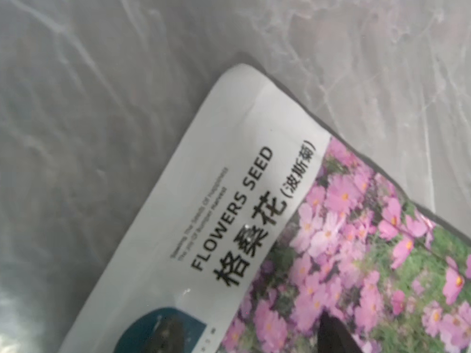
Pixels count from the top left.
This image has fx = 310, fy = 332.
Q: How far should the hand move laterally to line up with the marigold packet located at <272, 232>?
A: My estimate is 0.5 centimeters to the right.
Q: How far forward must the end effector still travel before its fingertips come level with the marigold packet located at <272, 232>?
A: The marigold packet located at <272, 232> is 2.3 centimeters ahead.
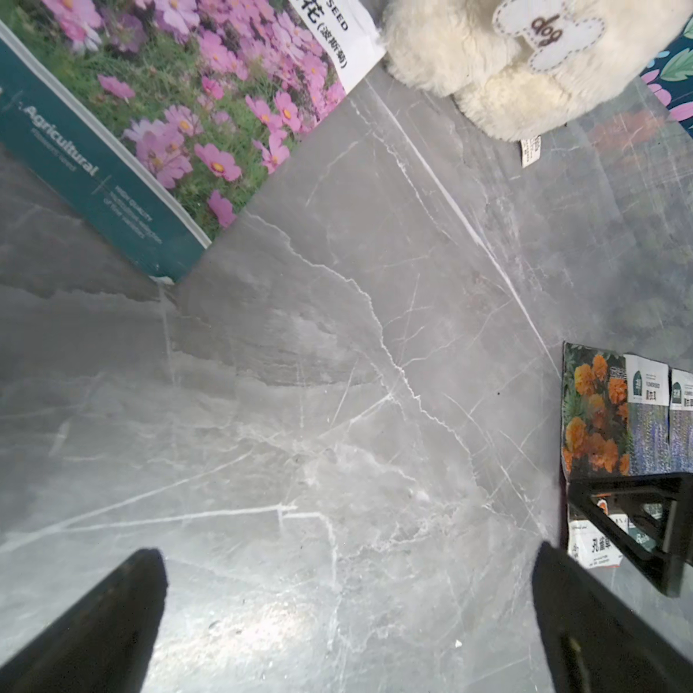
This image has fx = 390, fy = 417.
Q: How far should the hand move laterally to line up with the white plush dog?
A: My estimate is 9.1 centimeters to the right.
Q: How far forward must the end effector still travel before its fingertips come level with the white plush dog?
A: The white plush dog is 18.7 centimeters ahead.
